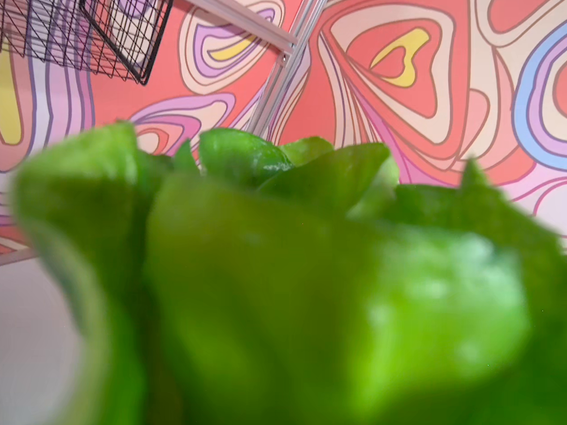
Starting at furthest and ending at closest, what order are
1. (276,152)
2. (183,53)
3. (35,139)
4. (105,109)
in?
(183,53), (105,109), (35,139), (276,152)

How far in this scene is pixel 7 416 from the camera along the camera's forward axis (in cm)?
35.9

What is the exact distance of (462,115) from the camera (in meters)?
0.510

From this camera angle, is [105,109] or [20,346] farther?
[105,109]

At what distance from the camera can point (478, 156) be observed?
0.505m

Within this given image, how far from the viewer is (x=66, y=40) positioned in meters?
0.407

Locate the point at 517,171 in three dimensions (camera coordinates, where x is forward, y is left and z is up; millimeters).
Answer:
(477, -380, 62)

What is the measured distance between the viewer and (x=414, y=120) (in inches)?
21.91

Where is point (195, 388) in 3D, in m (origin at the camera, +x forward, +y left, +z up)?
(0.061, 0.018, -0.033)

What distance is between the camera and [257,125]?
2.482 ft

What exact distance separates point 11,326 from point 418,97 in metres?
0.724

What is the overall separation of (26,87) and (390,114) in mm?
576

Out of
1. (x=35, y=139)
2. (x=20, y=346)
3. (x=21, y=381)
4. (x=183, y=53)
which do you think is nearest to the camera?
(x=21, y=381)

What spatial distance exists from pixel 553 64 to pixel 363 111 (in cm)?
29.6

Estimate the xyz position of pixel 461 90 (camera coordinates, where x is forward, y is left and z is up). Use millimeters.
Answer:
(505, -307, 196)

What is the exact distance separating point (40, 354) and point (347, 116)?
632 mm

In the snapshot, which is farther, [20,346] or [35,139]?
[35,139]

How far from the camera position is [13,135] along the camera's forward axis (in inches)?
16.80

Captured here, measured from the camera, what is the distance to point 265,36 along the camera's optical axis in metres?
0.582

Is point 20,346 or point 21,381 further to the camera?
point 20,346

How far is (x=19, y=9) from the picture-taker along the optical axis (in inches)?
14.14

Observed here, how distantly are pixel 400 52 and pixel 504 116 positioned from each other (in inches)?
8.32

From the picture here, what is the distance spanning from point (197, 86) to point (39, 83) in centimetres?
24.8
